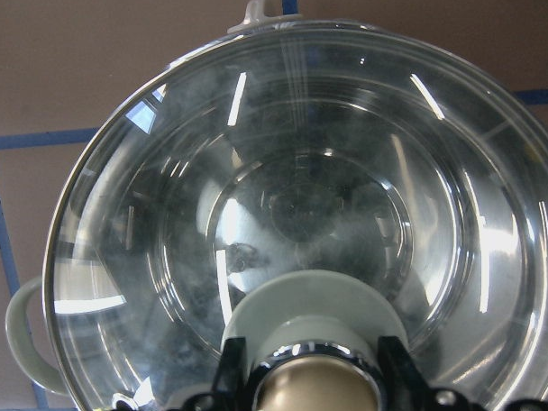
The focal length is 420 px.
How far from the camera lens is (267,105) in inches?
8.09

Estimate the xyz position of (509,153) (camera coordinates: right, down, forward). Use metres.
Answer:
(0.100, -0.022, 0.173)

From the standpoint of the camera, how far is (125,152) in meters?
0.179

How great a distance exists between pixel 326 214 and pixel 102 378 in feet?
0.517

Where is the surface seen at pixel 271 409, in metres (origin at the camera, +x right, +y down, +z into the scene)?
(-0.001, 0.062, 0.127)

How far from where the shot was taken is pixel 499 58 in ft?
0.909

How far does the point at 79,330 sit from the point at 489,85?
8.21 inches

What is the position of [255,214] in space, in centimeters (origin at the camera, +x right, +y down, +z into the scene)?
(-1.2, 0.6, 27.5)

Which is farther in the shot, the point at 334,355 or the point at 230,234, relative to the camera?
the point at 230,234

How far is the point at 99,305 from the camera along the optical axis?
0.206m

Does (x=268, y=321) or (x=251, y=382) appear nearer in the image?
(x=251, y=382)

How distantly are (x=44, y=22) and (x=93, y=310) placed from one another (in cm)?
21.3

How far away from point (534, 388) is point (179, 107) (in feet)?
0.670

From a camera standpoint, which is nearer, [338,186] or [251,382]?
[251,382]

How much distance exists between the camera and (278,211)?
0.275 m

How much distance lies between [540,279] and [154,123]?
18.5cm

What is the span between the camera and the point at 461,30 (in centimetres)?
27.5

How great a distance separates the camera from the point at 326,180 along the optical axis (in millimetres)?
265

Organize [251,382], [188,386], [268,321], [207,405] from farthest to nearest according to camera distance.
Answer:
[188,386], [268,321], [251,382], [207,405]

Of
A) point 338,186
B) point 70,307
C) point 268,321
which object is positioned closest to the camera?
point 268,321

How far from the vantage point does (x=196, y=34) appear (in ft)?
0.945

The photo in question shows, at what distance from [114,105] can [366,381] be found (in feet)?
0.854

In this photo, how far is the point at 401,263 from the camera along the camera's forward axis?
27.3 cm
